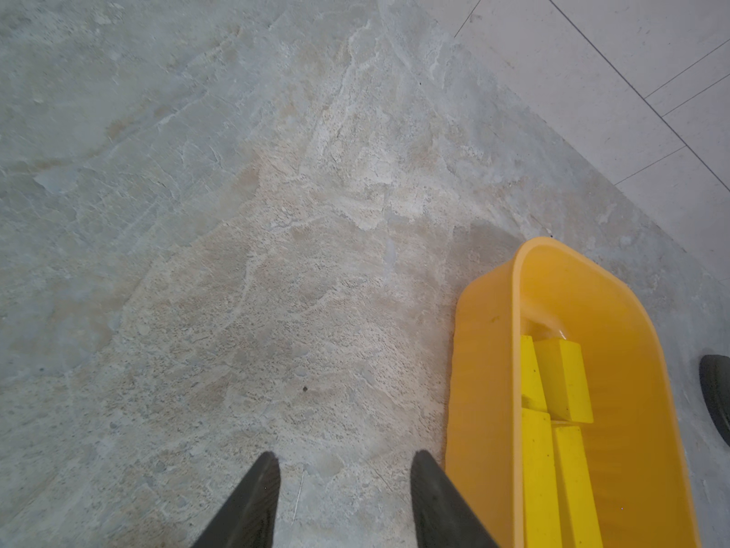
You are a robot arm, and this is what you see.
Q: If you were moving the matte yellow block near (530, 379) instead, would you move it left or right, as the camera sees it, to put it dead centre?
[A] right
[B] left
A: B
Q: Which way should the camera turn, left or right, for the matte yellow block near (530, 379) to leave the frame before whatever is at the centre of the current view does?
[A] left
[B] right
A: A
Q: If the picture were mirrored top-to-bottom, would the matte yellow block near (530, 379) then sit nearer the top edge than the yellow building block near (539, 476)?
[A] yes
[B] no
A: B
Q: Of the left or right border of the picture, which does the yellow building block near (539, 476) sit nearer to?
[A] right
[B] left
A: A
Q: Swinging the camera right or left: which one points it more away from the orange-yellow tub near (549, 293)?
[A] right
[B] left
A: B
